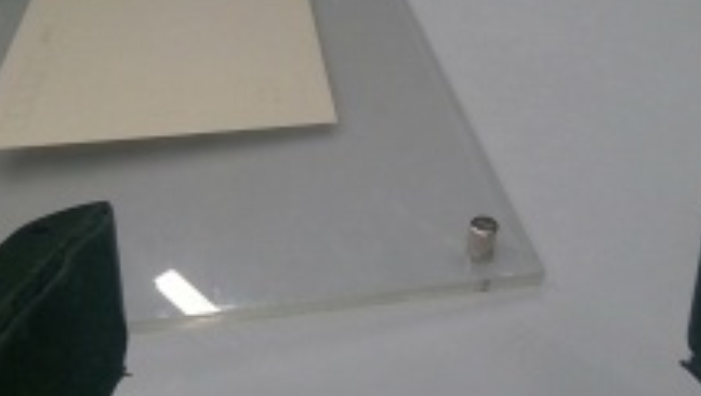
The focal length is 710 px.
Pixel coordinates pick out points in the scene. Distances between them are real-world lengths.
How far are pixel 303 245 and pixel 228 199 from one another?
0.114 feet

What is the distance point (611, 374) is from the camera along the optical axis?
7.01 inches

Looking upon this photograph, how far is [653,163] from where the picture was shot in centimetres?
23.9

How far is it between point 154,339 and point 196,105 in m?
0.114

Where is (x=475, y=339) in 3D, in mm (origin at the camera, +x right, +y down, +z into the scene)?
(33, 37, 188)

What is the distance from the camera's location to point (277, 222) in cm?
22.6

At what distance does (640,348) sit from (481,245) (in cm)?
5.1

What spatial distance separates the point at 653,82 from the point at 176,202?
0.187 m

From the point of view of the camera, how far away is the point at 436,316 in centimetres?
19.5

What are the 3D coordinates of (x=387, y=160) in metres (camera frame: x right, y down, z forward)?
(0.013, -0.013, 0.246)

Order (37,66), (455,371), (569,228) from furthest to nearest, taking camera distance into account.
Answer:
(37,66), (569,228), (455,371)

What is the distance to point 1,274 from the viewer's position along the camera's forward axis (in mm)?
75

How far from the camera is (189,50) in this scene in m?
0.312

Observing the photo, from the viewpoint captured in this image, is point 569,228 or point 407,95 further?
point 407,95

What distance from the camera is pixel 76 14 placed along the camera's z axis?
348 millimetres

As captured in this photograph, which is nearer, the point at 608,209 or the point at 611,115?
the point at 608,209

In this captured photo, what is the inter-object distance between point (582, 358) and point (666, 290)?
0.036m

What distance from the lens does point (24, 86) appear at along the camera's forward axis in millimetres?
298

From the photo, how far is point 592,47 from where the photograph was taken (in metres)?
0.299

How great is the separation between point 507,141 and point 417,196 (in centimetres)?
4.4

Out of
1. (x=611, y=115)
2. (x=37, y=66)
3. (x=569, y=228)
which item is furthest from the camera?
(x=37, y=66)

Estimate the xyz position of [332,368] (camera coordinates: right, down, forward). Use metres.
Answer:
(-0.005, 0.044, 0.184)

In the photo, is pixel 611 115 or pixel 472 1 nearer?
pixel 611 115
